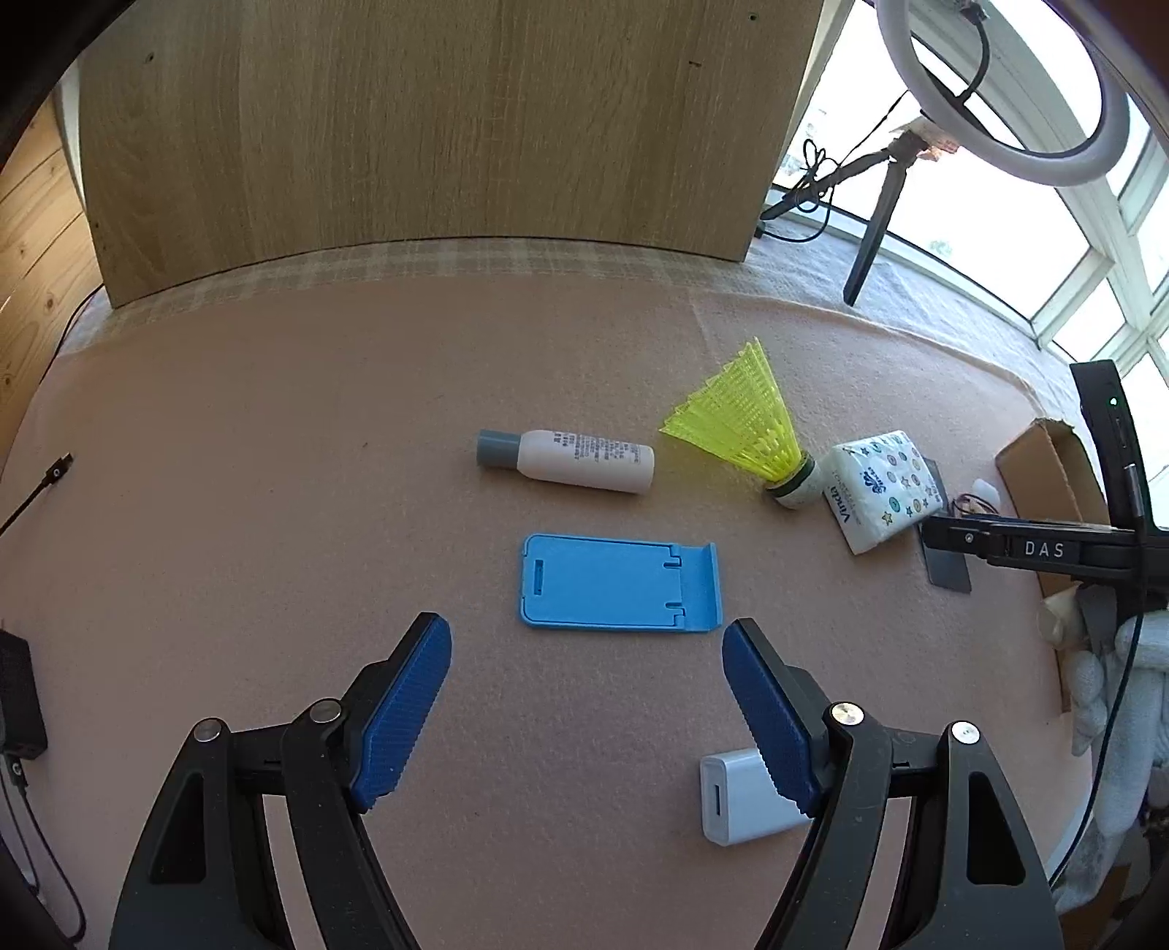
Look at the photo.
Suppose the white charger and the small bottle at <549, 457> trade spots. Would the white charger then be the one farther right in the image?
A: no
B: yes
A
With two side-by-side cameras at this spot, which would have the smaller pixel offset between views: the white charger or the small bottle at <549, 457>?
A: the small bottle
B: the white charger
A
If a cursor that belongs on the small bottle at <549, 457> sat on the white charger instead, which way would it be off, right or left?
A: right
B: left
A
